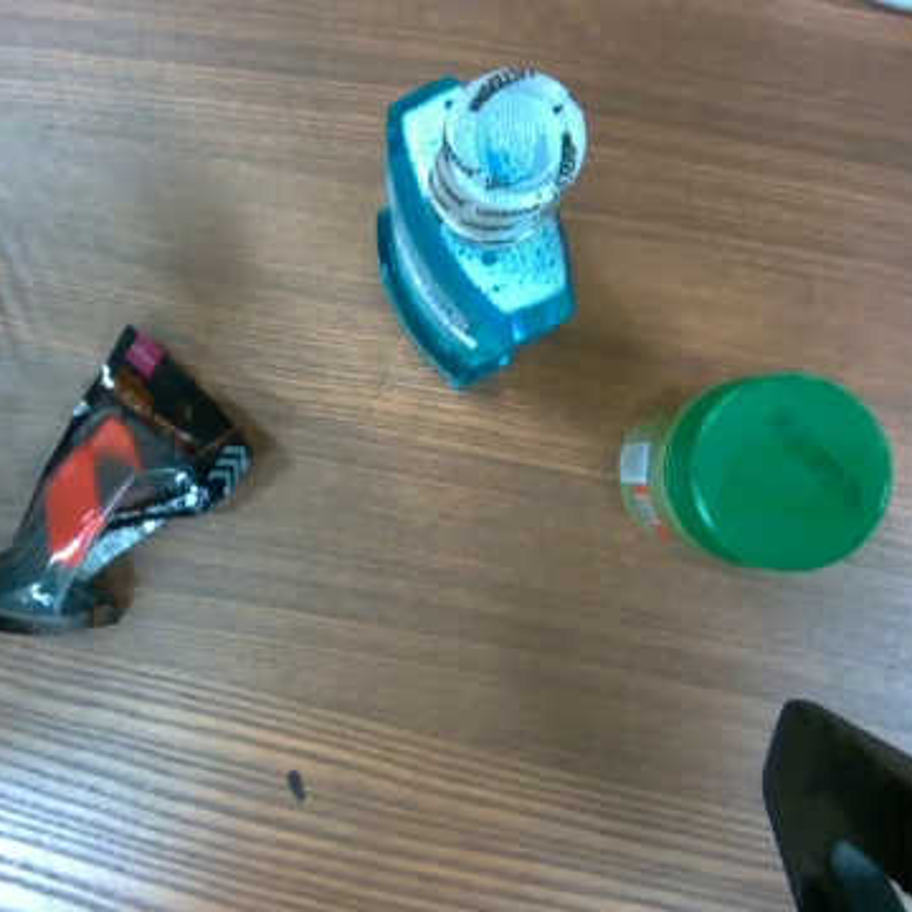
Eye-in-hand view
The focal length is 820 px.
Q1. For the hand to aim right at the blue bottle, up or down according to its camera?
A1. up

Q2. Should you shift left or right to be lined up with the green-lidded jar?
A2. right

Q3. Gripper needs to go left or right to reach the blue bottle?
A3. right

